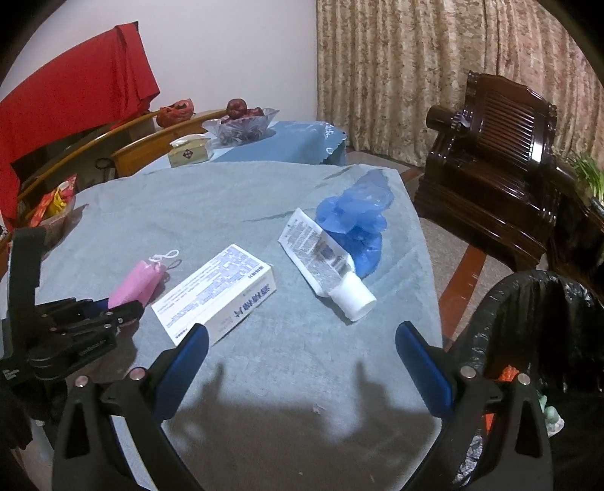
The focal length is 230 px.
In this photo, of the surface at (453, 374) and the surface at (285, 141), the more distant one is the surface at (285, 141).
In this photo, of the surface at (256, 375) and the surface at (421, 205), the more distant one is the surface at (421, 205).
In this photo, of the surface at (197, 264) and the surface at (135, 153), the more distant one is the surface at (135, 153).
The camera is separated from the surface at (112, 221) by 36.6 cm.
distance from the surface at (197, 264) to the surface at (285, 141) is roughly 53.5 cm
